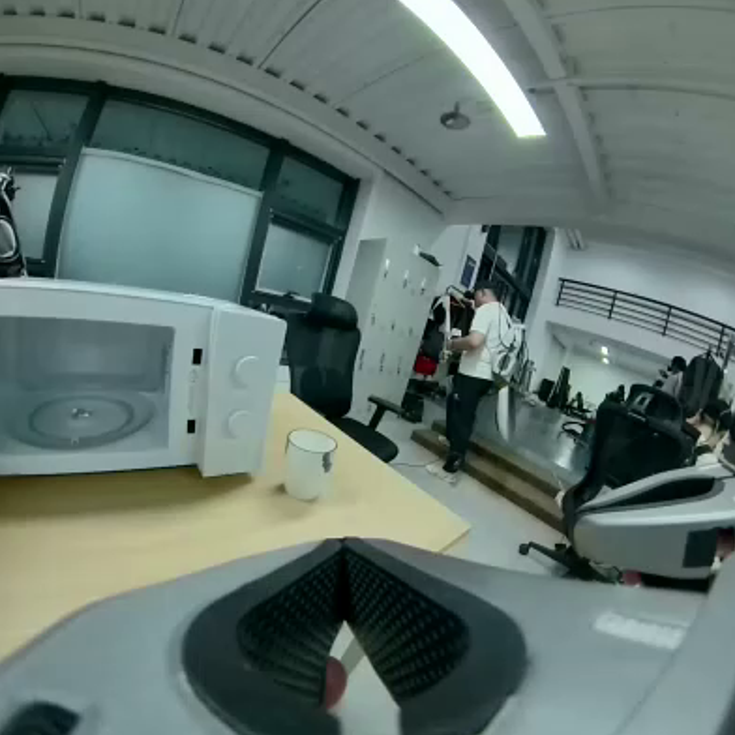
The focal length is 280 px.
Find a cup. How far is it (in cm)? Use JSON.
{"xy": [312, 464], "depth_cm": 39.2}
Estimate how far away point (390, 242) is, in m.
2.10
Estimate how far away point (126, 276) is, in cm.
172.3
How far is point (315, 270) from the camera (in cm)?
253.7
